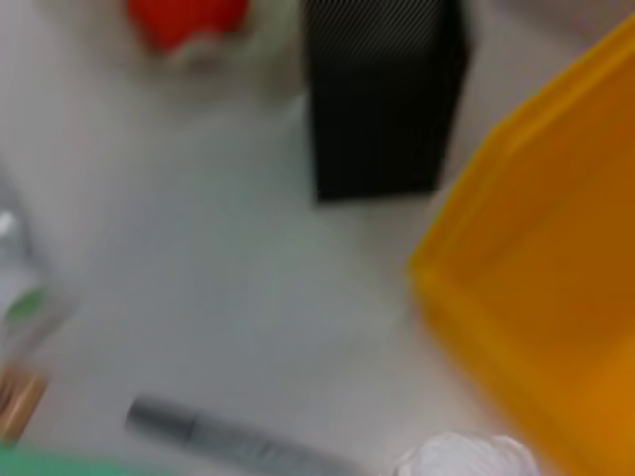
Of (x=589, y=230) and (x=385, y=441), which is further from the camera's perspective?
(x=589, y=230)

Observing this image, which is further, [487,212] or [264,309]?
[264,309]

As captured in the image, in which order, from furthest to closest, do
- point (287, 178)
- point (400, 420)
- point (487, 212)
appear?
point (287, 178) → point (400, 420) → point (487, 212)

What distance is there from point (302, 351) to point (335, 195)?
0.091 metres

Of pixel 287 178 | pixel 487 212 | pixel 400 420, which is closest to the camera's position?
pixel 487 212

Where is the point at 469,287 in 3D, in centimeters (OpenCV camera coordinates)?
(7.7, 2.5, 31.8)

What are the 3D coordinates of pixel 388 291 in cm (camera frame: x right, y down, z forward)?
(3.5, 2.8, 32.3)

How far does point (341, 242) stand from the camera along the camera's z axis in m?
0.337

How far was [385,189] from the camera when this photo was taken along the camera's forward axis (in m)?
0.342

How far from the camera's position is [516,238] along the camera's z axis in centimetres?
32.7

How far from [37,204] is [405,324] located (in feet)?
0.740

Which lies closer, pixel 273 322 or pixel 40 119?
pixel 273 322

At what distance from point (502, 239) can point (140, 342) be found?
195 mm

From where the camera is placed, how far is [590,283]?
0.318m

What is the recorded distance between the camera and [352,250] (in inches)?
13.18

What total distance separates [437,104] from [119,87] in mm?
220

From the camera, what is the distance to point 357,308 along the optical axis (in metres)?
0.319

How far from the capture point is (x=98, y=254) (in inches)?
13.42

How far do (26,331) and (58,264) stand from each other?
4.0 cm

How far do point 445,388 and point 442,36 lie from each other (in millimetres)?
166

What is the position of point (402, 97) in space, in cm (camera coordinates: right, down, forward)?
(3.6, -6.5, 27.6)

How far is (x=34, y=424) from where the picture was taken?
0.979 feet

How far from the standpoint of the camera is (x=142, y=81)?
1.298 feet
